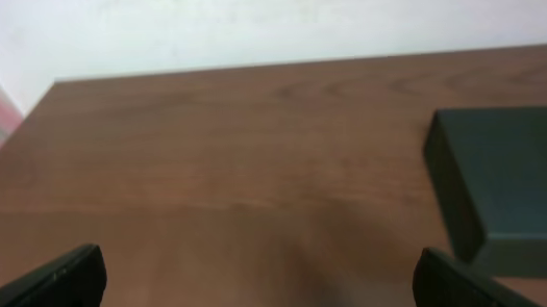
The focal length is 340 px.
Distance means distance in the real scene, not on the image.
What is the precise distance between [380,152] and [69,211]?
461 millimetres

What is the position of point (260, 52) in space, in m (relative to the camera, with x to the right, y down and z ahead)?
(-0.028, -0.216, 0.719)

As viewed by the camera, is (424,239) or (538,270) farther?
(424,239)

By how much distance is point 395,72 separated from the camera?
2.069 feet

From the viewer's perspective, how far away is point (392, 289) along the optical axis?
0.366 metres

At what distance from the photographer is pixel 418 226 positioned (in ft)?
1.358

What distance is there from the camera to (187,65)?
74.9cm

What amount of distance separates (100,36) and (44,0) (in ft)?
0.407

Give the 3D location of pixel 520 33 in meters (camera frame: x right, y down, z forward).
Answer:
(0.473, -0.231, 0.662)

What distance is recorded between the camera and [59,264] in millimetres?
75

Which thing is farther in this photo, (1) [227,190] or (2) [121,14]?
(2) [121,14]

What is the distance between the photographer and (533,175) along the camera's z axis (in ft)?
1.149

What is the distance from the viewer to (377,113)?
55.6cm

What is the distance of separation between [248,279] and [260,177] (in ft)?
0.489

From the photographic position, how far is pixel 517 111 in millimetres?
414

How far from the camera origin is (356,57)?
71.3cm

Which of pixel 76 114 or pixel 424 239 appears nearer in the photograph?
pixel 424 239

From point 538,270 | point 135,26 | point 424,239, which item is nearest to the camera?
point 538,270

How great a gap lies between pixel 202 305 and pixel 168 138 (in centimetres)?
29.1

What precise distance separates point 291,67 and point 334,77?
0.094 m

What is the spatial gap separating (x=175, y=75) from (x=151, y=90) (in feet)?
0.202

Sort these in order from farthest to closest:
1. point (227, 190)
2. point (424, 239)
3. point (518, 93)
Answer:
point (518, 93) > point (227, 190) > point (424, 239)

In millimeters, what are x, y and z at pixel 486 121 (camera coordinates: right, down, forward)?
(251, -39, 410)
